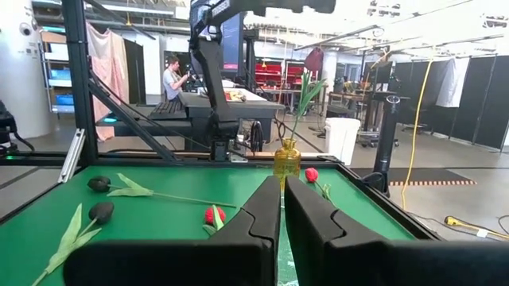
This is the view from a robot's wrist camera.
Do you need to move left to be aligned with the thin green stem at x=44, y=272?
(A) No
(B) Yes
(B)
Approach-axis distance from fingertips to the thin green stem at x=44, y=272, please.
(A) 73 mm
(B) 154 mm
(B)
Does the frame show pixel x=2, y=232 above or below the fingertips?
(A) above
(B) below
(B)
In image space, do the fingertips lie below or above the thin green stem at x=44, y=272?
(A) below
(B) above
(B)
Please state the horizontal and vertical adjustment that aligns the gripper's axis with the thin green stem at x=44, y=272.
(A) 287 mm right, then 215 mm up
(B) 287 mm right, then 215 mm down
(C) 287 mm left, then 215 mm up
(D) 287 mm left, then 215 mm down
(D)
